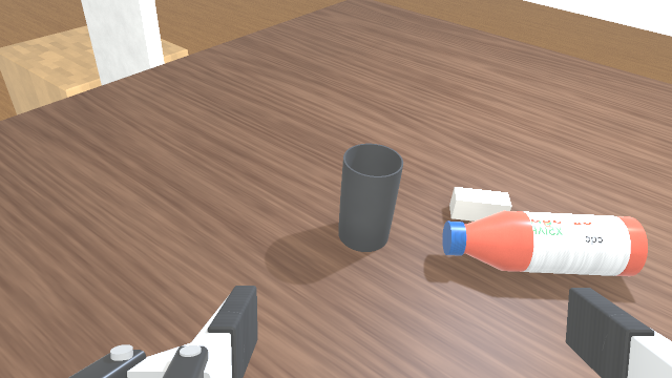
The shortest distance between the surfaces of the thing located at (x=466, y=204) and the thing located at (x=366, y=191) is 7.0 centimeters.
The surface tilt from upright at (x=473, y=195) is 89 deg.
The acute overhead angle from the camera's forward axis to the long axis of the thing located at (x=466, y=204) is 87 deg.
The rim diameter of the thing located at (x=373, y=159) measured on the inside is 4.9 centimeters.
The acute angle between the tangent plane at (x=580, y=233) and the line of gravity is 62 deg.
